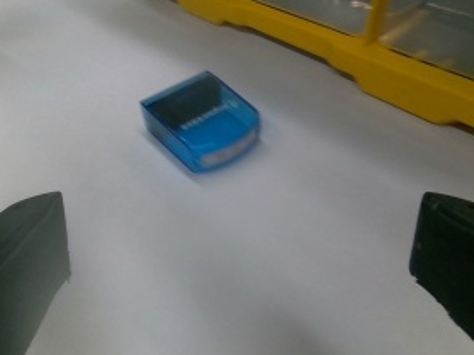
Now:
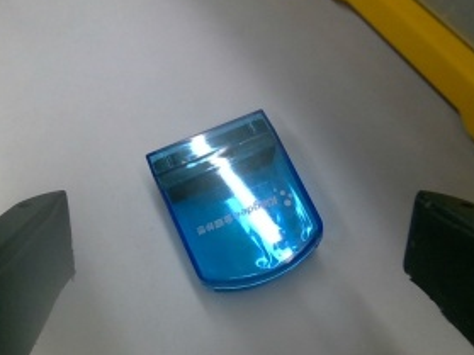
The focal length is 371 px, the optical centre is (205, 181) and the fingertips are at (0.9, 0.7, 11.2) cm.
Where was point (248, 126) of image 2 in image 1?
[202, 80]
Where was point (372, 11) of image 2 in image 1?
[262, 25]
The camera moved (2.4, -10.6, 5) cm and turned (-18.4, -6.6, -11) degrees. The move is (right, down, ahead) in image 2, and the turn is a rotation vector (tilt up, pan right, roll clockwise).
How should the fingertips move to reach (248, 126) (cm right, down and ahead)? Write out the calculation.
Match in image 1: (202, 80)
Lens distortion: small
With the camera's turn undone = (202, 80) rotated by (18.4, 6.6, 11) degrees = (283, -61)
Shift in y = -61 − 126 = -187 px
Pixels from centre = -61 − 181 = -242 px
Depth = (focal length × move down − pixels from centre × move ahead) ÷ shift = (371 × (-10.6) − (-242) × 5) ÷ (-187) = (-3932.6 − (-1210)) ÷ (-187) = -2722.6 ÷ (-187) = 14.6 cm
Right of the camera = (x − centre x) × depth ÷ focal length = (248 − 205) × 14.6 ÷ 371 = 1.7 cm
Down from the camera = (y − centre y) × depth ÷ focal length = (126 − 181) × 14.6 ÷ 371 = -2.2 cm
From the fingertips = (right, down, depth) − fingertips = (1.7, -2.2, 14.6) − (0.9, 0.7, 11.2) = (0.8, -2.9, 3.4) cm
Between the fingers? no
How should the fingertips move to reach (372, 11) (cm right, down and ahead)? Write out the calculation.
Match in image 1: (262, 25)
Lens distortion: small
With the camera's turn undone = (262, 25) rotated by (18.4, 6.6, 11) degrees = (375, -128)
Shift in y = -128 − 11 = -139 px
Pixels from centre = -128 − 181 = -309 px
Depth = (focal length × move down − pixels from centre × move ahead) ÷ shift = (371 × (-10.6) − (-309) × 5) ÷ (-139) = (-3932.6 − (-1545)) ÷ (-139) = -2387.6 ÷ (-139) = 17.2 cm
Right of the camera ≈ 7.9 cm
Down from the camera ≈ -8.0 cm
From the fingertips = (right, down, depth) − fingertips = (7.9, -8.0, 17.2) − (0.9, 0.7, 11.2) = (7.0, -8.7, 6.0) cm
Between the fingers? no
